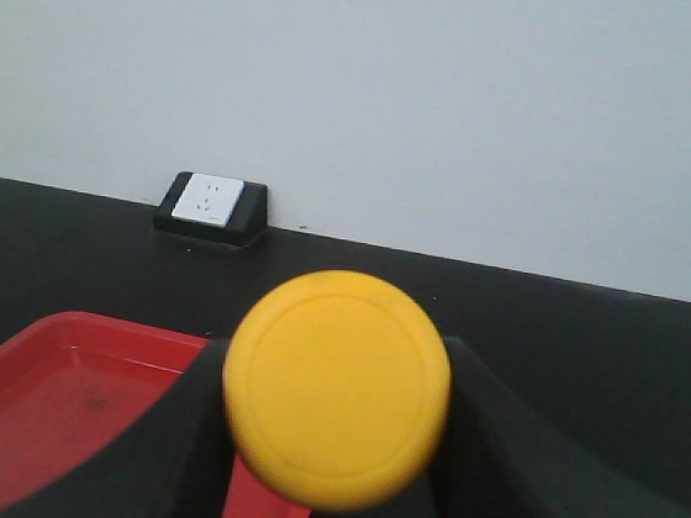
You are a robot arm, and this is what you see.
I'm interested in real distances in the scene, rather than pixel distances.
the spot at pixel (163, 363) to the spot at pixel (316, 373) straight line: 53.6 centimeters
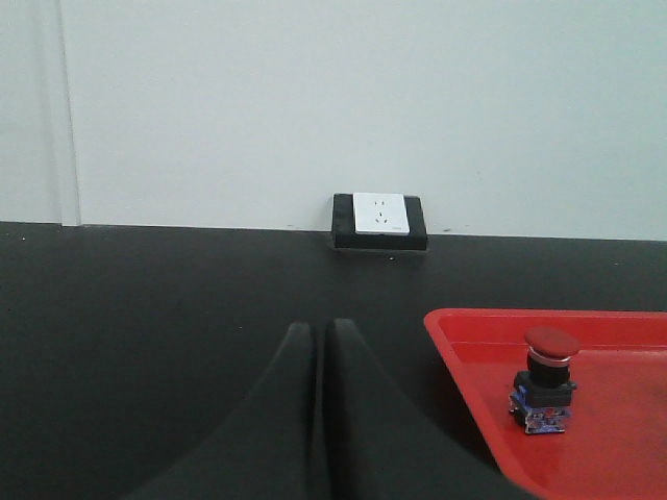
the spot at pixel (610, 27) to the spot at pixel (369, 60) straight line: 38.1 centimeters
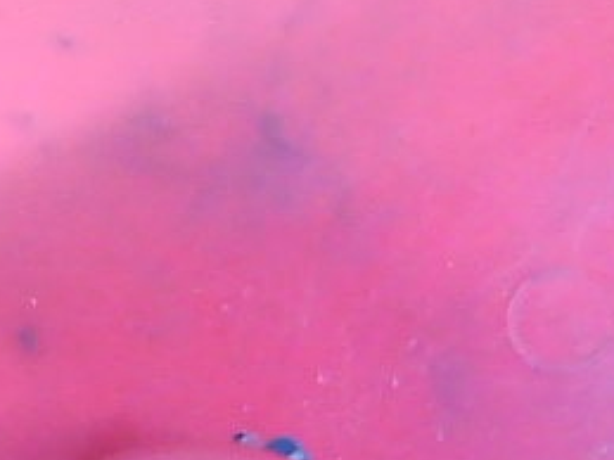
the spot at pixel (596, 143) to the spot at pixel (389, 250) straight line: 4.0 centimeters
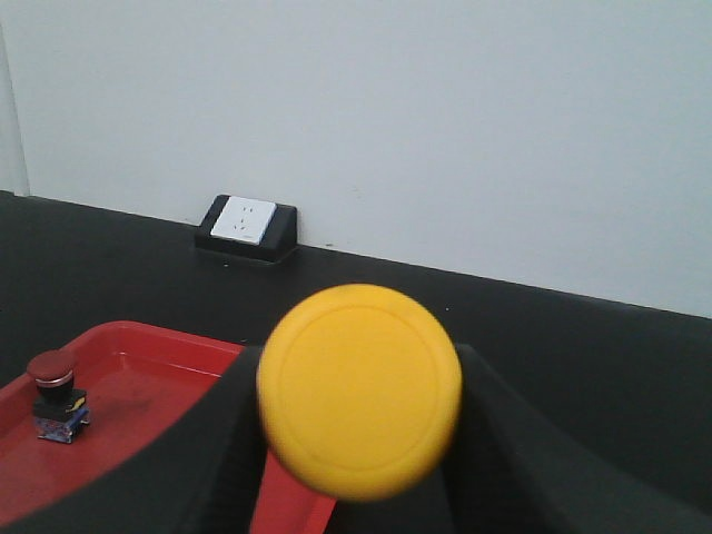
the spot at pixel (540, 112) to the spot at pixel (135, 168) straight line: 70.1 centimeters
